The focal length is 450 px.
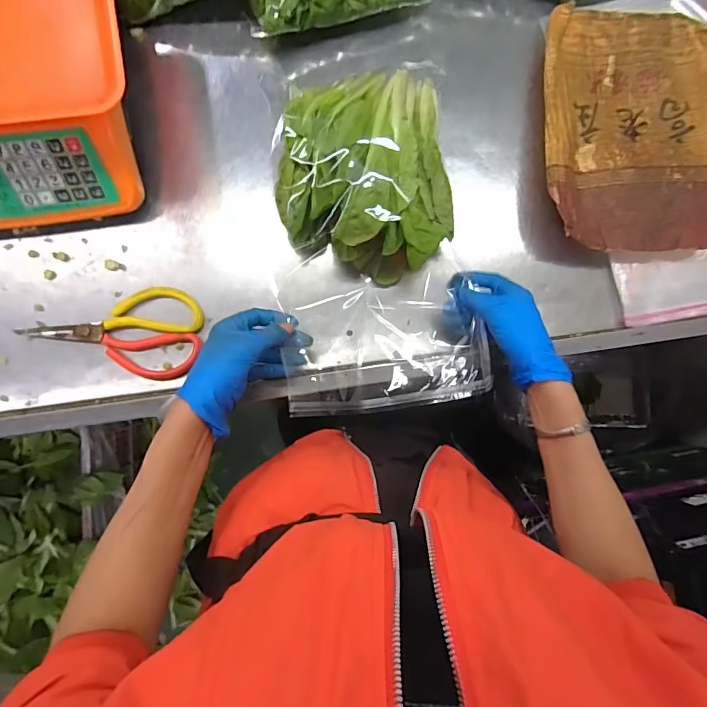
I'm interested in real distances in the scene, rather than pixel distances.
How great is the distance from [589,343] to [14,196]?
2.078 feet

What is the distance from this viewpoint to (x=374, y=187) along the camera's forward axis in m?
0.437

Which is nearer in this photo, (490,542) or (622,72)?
(490,542)

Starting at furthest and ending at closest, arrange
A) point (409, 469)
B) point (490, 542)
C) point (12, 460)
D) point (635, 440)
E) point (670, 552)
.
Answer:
1. point (12, 460)
2. point (635, 440)
3. point (670, 552)
4. point (409, 469)
5. point (490, 542)

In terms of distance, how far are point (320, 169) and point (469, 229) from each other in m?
0.197

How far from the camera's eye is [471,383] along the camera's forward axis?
0.456m

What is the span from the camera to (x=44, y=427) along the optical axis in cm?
48.6

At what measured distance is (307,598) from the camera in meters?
0.237

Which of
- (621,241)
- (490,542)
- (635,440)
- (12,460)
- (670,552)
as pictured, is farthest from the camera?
(12,460)

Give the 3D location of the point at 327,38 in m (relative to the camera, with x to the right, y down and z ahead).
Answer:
(-0.029, -0.380, 0.536)

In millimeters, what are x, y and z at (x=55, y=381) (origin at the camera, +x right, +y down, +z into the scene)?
(-319, 29, 508)

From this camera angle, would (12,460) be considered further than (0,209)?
Yes

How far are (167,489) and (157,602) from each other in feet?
0.298

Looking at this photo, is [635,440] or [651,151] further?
[635,440]

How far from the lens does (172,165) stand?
531 mm

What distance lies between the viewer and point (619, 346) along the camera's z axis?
505 millimetres

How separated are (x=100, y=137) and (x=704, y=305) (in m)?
0.689

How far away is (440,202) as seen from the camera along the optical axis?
0.466m

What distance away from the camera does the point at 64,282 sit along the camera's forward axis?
1.687 feet

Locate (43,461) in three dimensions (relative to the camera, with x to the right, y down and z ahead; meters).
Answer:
(-0.724, 0.253, 1.114)

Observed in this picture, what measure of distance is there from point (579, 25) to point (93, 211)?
1.999ft

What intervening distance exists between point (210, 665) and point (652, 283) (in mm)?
576

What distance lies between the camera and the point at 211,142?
0.528 metres
